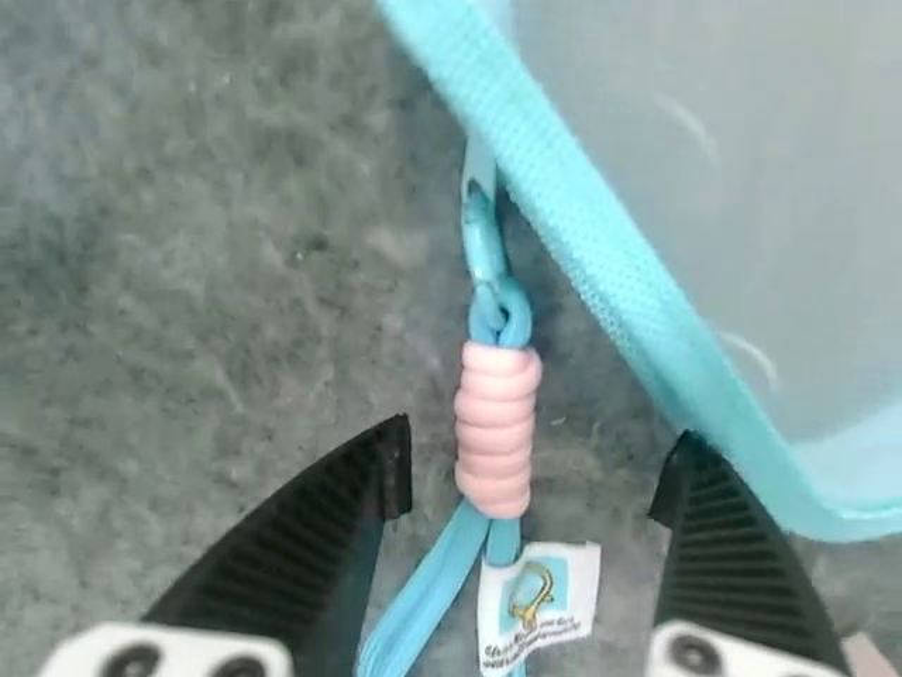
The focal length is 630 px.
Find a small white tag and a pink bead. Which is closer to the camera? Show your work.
Small white tag: pixel (534, 600), depth ≈ 14.9 cm
Pink bead: pixel (496, 428), depth ≈ 12.1 cm
Depths: 12.1 < 14.9
Answer: pink bead
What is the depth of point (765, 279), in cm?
12.0
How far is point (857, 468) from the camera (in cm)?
13.4
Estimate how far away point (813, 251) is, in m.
0.118
